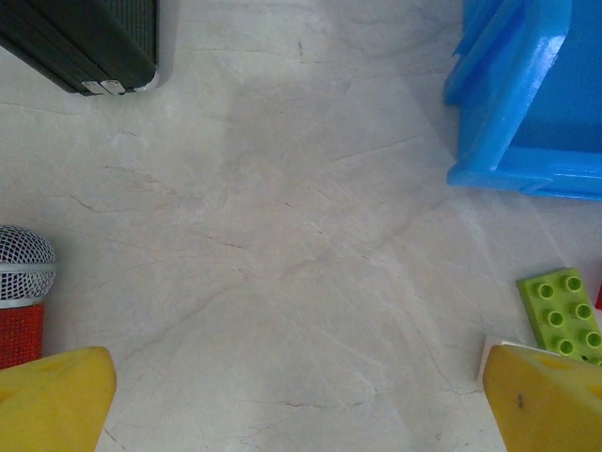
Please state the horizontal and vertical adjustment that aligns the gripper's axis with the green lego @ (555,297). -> You'd move 150 millimetres to the right and 57 millimetres down.
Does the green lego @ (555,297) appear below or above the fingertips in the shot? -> In the shot, the green lego @ (555,297) is above the fingertips.
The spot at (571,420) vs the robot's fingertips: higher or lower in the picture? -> In the picture, the spot at (571,420) appears lower than the robot's fingertips.
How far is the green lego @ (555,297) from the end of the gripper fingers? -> The green lego @ (555,297) is 191 millimetres away.
